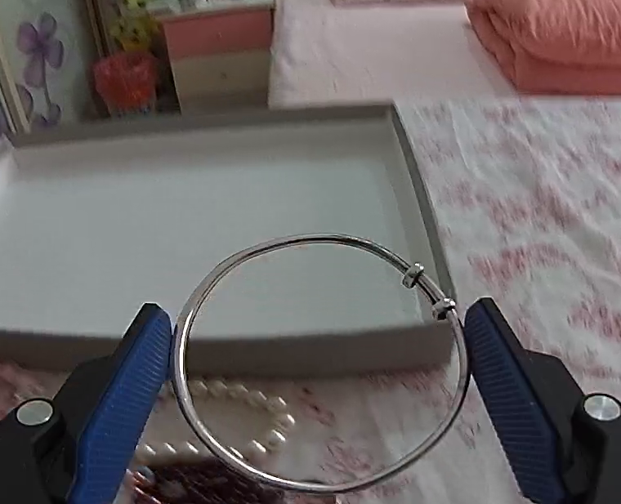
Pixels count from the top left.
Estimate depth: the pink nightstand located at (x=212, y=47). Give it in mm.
1872

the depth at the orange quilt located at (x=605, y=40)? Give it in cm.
93.6

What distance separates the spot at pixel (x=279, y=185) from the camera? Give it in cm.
34.3

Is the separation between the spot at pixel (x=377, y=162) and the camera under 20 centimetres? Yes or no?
no

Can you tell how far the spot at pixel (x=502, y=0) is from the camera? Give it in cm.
112.9

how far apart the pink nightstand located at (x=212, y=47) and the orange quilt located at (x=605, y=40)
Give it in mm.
1466

